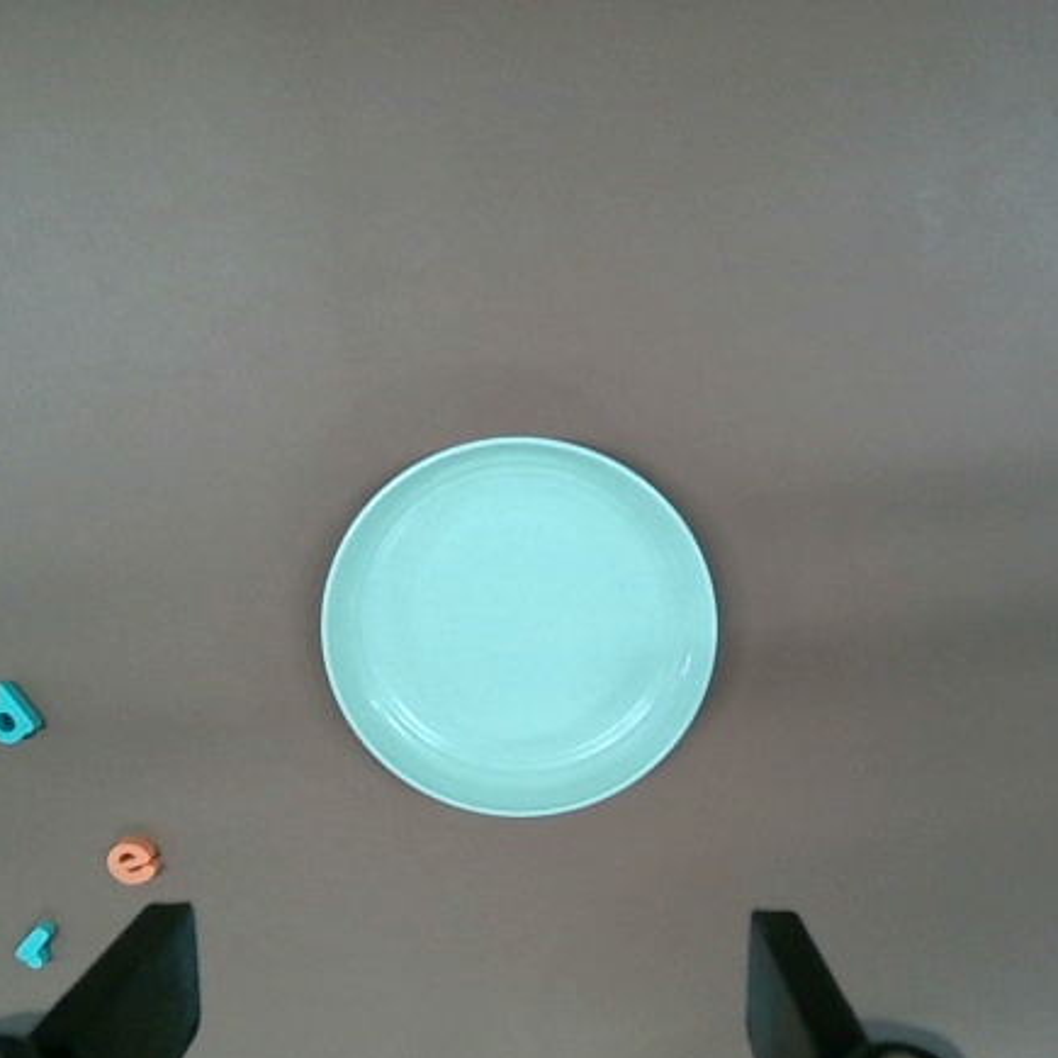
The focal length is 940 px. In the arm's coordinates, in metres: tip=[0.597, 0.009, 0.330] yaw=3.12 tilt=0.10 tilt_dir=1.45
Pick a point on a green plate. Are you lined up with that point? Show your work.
Green plate: pixel (519, 626)
Spot straight below the gripper: (522, 565)
Offset right in the image ≈ -0.002 m
Offset up in the image ≈ -0.032 m
Image right, in the arm's axes = (cos(yaw), sin(yaw)) = (cos(3.12), sin(3.12)) = (-1.000, 0.022)
Image up, in the arm's axes = (-sin(yaw), cos(yaw)) = (-0.022, -1.000)
Move = offset right × image right + offset up × image up = -0.002 × (-1.000, 0.022) + (-0.032) × (-0.022, -1.000) = (0.003, 0.032) m
Goal = tip + move = (0.597, 0.009) + (0.003, 0.032) = (0.600, 0.041) m
Distance to move = √(0.003² + 0.032²) = 0.032 m
Lined up (within 0.02 m)? 0.032 ≥ 0.02, so no
